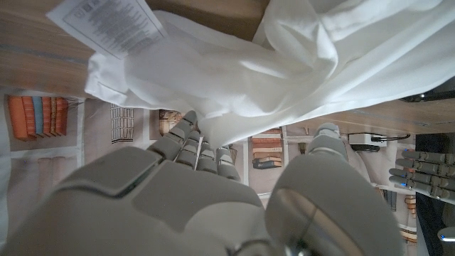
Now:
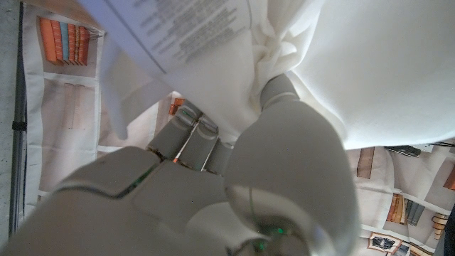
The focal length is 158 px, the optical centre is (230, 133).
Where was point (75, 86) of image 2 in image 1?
[52, 159]
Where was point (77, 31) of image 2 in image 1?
[53, 102]
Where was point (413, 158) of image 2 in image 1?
[375, 153]
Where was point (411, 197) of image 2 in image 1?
[385, 186]
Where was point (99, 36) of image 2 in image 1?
[79, 103]
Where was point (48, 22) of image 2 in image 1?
[19, 98]
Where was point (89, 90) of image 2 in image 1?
[70, 160]
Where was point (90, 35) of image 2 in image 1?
[69, 104]
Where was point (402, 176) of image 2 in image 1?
[373, 170]
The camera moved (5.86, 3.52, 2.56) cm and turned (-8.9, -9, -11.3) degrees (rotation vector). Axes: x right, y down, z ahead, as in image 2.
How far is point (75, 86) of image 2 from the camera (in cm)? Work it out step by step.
In image 1: (52, 159)
Lens distortion: small
Corrected for the turn = (52, 159) rotated by (8.9, 9, 11.3) degrees = (101, 104)
Shift in x = 101 − 75 = 26 px
Pixels from centre = 101 − 230 = -129 px
Depth = (focal length × move right − pixels from centre × move ahead) ÷ shift = (158 × 5.86 − (-129) × 2.56) ÷ 26 = (925.88 − (-330.24)) ÷ 26 = 1256.12 ÷ 26 = 48.3 cm
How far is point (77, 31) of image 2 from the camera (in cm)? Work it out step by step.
In image 1: (53, 102)
Lens distortion: small, but non-square pixels can throw off triangulation
Depth ≈ 46.8 cm
